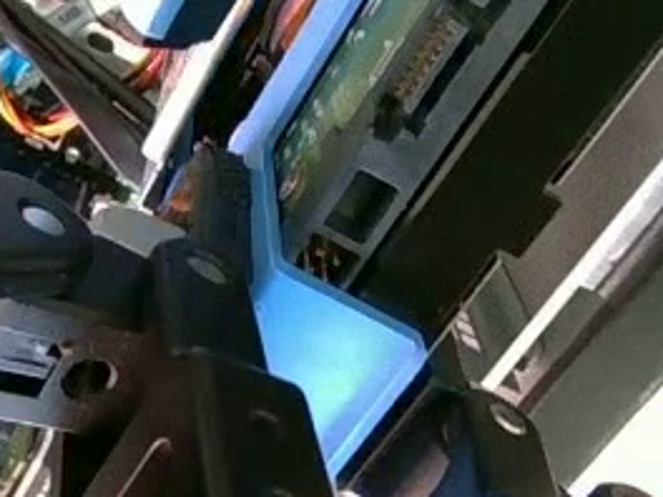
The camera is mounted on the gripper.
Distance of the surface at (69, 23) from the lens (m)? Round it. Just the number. 0.27
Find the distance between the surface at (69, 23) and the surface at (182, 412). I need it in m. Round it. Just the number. 0.21
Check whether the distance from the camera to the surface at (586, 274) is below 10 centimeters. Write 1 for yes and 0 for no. 0
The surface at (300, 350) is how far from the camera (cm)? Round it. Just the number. 13
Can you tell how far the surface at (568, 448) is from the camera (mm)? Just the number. 197
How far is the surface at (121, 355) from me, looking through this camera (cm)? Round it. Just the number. 11
